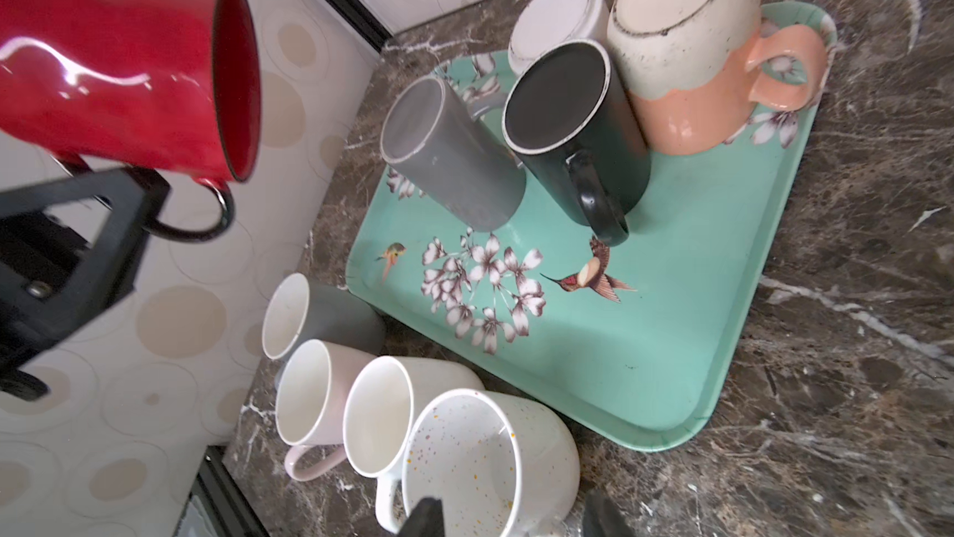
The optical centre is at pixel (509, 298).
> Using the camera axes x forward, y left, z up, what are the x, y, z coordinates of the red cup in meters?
[0.145, 0.154, 0.089]
